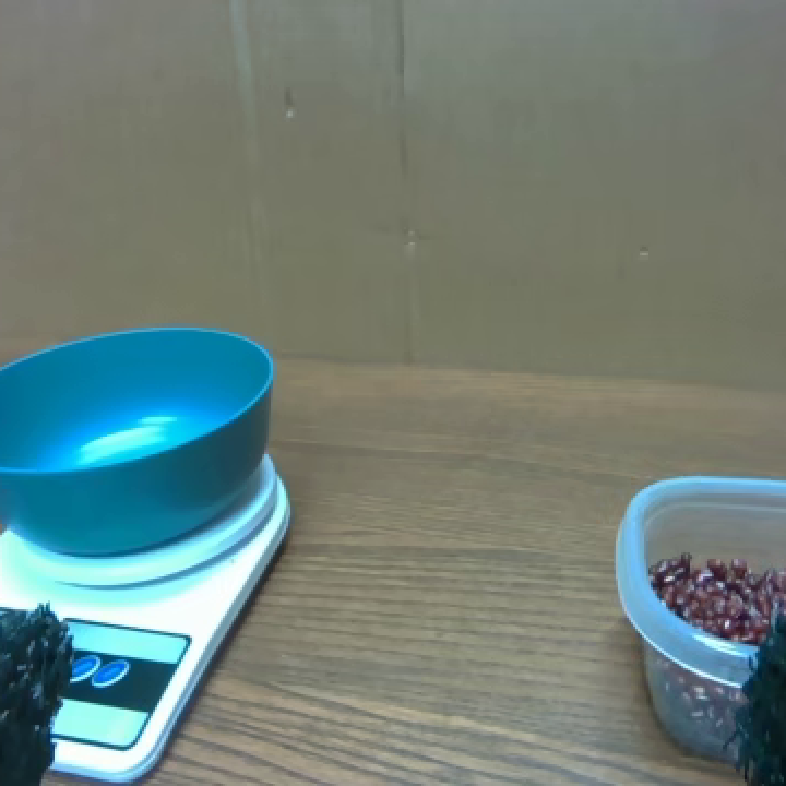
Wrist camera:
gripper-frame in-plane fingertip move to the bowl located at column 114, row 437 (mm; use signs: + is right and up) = -191, -141
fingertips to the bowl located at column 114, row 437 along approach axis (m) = 0.317
